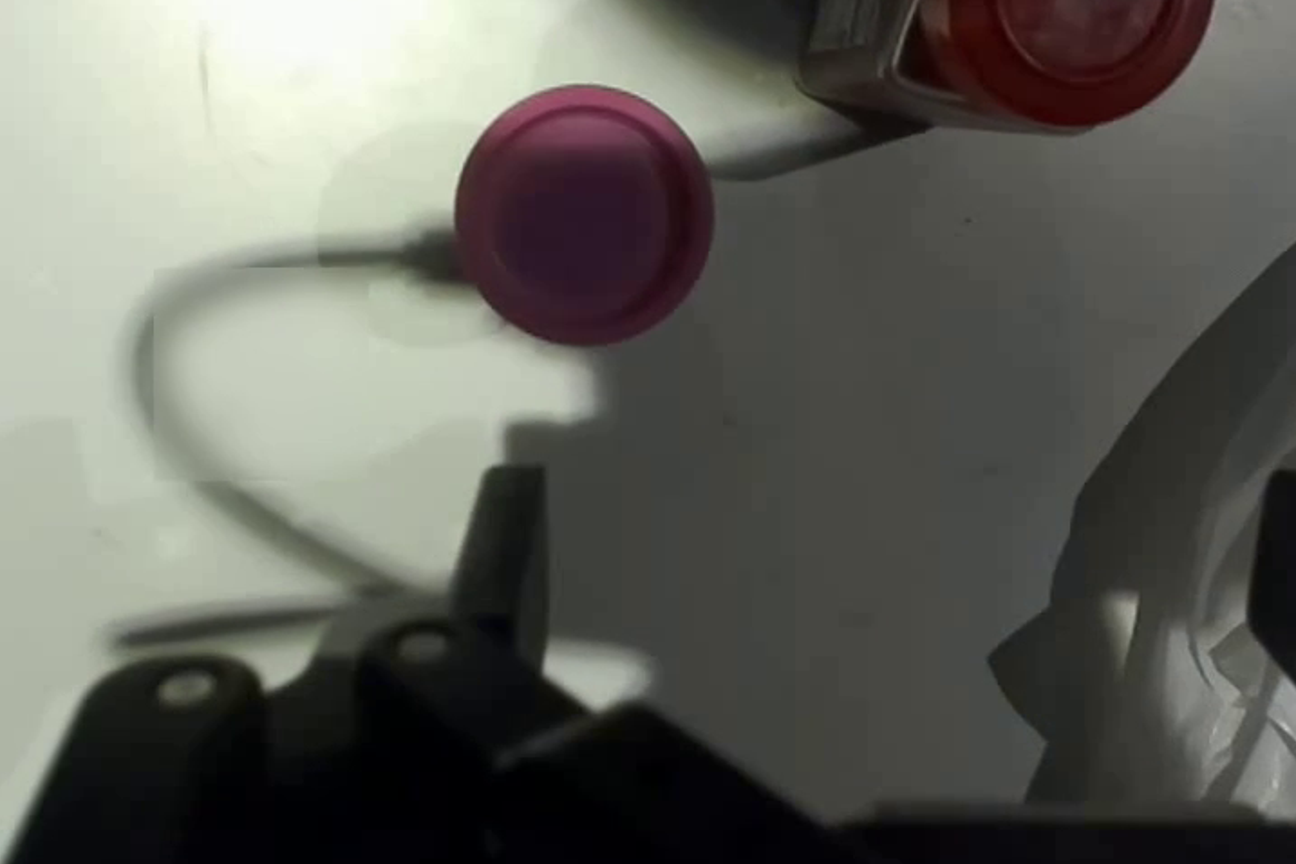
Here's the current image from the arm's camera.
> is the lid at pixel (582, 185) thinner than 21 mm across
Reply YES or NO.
NO.
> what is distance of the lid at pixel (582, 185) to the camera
The camera's distance to the lid at pixel (582, 185) comes out to 252 mm.
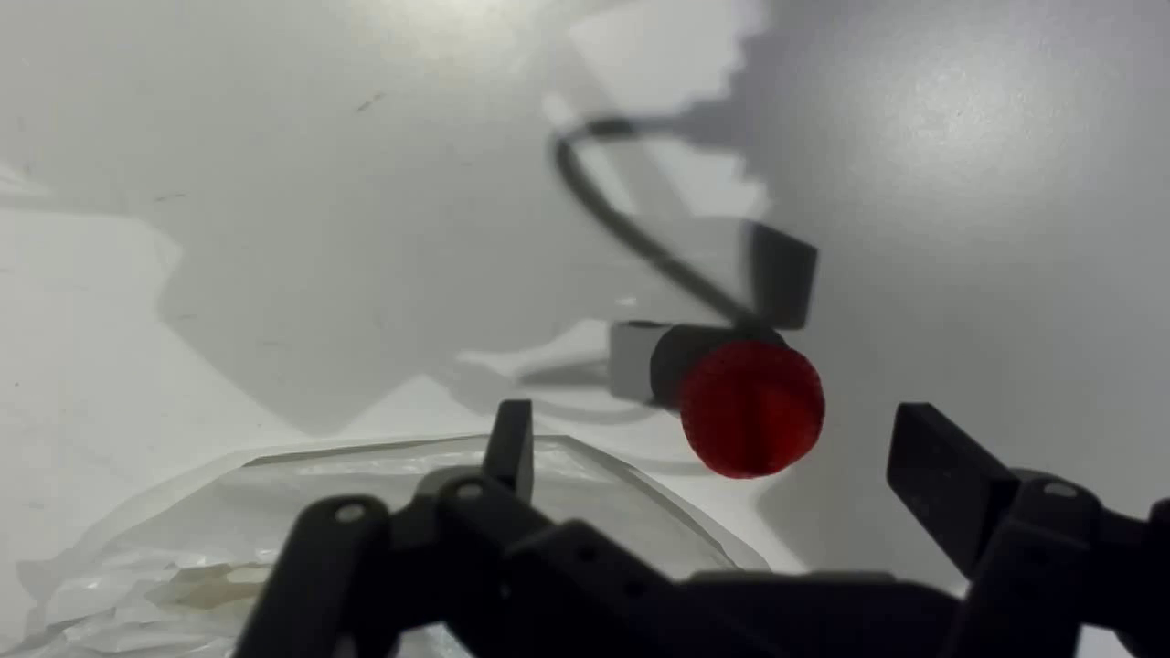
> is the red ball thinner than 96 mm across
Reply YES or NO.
YES.
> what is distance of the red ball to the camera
The camera's distance to the red ball comes out to 202 mm.
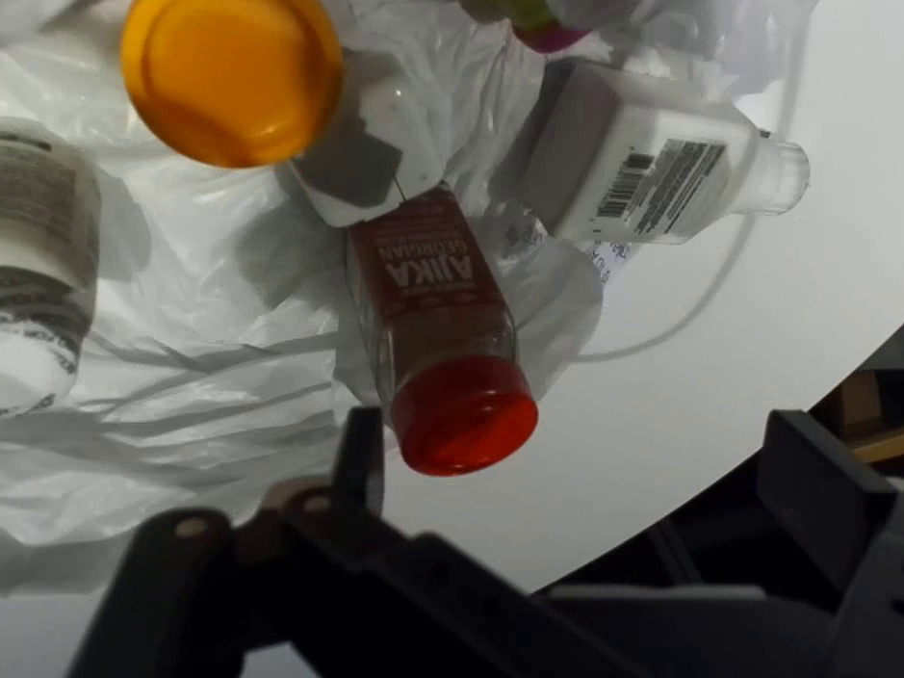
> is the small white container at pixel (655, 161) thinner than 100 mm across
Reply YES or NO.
YES.
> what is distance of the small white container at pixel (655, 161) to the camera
The camera's distance to the small white container at pixel (655, 161) comes out to 253 mm.
